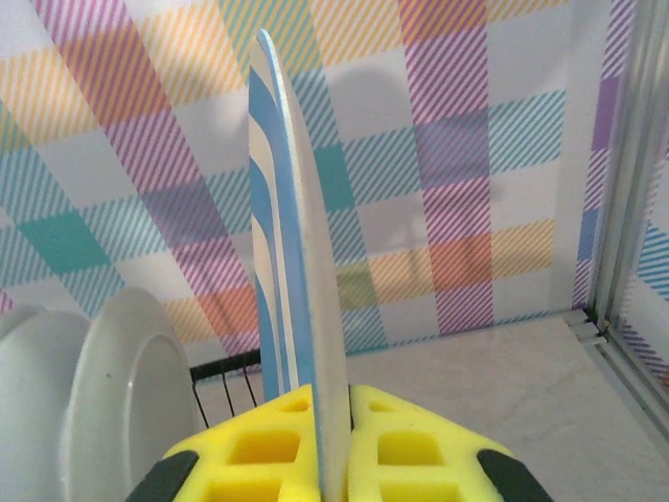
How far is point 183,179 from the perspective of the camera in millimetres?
509

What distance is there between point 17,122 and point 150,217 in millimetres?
172

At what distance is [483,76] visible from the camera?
45.6 cm

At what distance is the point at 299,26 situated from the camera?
1.376 ft

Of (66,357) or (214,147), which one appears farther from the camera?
(214,147)

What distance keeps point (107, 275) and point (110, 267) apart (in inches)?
0.67

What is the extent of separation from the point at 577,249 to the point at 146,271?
0.623m

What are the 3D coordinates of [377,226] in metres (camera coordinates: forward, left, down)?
(0.558, -0.065, -0.035)

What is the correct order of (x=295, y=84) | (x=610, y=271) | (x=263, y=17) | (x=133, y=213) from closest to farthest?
(x=263, y=17), (x=295, y=84), (x=133, y=213), (x=610, y=271)

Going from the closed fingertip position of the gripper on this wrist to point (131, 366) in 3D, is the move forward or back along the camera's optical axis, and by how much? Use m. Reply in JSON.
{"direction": "forward", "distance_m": 0.137}

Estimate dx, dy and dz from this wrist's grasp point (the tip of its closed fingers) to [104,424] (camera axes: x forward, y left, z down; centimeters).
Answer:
(10.5, 11.1, 4.8)

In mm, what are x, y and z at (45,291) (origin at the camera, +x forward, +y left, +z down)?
(597, 417, 57)

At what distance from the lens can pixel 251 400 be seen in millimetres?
641

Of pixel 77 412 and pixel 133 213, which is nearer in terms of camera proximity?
pixel 77 412

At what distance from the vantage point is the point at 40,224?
1.753 feet

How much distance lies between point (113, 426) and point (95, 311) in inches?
19.17

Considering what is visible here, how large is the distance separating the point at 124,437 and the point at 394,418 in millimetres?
189

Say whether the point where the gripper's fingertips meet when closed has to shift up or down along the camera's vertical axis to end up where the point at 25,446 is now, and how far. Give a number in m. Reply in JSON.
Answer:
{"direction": "down", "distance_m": 0.062}

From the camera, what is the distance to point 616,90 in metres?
0.470

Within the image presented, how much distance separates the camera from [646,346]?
578 millimetres

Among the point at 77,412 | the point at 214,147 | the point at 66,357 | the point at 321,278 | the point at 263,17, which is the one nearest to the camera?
the point at 321,278

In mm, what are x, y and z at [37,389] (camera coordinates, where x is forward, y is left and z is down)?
(220, 158, 74)

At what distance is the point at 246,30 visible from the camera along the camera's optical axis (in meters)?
0.419

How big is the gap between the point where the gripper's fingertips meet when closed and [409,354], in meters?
0.577

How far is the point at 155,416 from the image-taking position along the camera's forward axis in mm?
249

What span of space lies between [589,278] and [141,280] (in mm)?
672

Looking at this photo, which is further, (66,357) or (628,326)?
(628,326)
